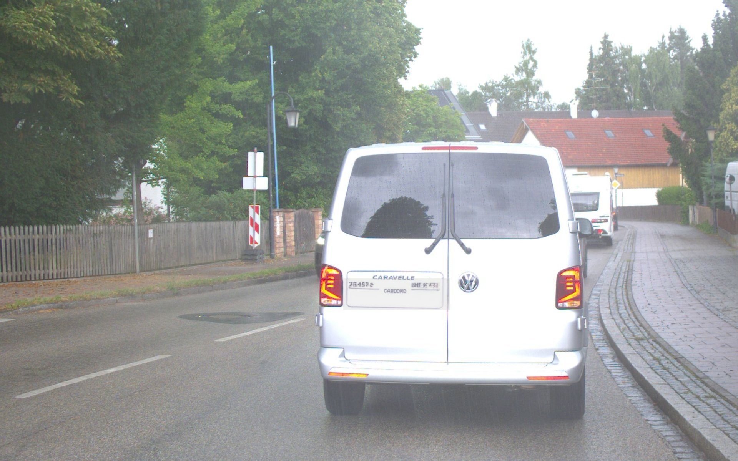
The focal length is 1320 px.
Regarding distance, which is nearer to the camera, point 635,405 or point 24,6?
point 635,405

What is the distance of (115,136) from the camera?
81.9 feet

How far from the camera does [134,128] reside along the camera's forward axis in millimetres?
25456

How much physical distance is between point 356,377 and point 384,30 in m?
37.6

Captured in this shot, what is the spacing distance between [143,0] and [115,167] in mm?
3575

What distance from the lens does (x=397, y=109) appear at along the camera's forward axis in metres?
47.9

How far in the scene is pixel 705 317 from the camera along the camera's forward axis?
648 inches

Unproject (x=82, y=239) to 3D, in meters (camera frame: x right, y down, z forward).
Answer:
(-5.34, 0.26, 24.76)

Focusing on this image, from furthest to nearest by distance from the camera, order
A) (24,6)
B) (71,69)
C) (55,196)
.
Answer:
1. (55,196)
2. (71,69)
3. (24,6)

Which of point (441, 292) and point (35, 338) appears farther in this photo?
point (35, 338)

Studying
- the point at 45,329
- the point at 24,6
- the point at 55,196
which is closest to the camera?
the point at 45,329

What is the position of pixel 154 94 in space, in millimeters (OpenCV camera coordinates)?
(-3972, -2437, 24652)

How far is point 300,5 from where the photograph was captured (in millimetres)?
42836

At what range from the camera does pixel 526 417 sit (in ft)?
28.2

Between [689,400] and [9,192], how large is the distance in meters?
16.9

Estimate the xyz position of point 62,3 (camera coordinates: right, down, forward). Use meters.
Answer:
(-5.00, -3.64, 21.71)

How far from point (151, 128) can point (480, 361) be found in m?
17.9

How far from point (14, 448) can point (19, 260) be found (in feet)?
50.8

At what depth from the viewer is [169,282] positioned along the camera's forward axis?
2414 cm

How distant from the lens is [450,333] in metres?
8.52

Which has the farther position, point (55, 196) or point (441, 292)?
point (55, 196)

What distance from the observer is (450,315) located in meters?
8.53

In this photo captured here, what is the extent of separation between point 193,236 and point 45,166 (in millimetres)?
6412
